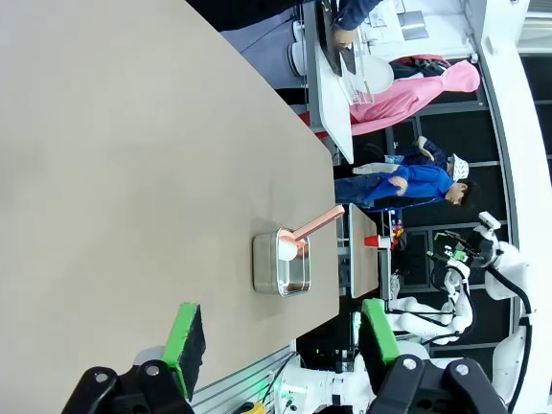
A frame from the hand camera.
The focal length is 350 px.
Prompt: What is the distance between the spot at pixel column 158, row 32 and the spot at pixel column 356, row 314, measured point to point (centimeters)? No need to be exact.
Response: approx 193 centimeters

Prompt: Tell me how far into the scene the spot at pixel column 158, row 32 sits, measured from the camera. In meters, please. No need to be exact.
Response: About 0.43 meters.

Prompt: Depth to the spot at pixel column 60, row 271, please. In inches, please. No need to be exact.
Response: 11 inches.

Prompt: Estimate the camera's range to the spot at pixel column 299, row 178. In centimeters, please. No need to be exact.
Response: 91 centimeters, roughly.

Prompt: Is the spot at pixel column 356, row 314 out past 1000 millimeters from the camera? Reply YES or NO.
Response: YES.

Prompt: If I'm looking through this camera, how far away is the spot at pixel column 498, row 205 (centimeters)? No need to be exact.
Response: The spot at pixel column 498, row 205 sits about 416 centimeters away.

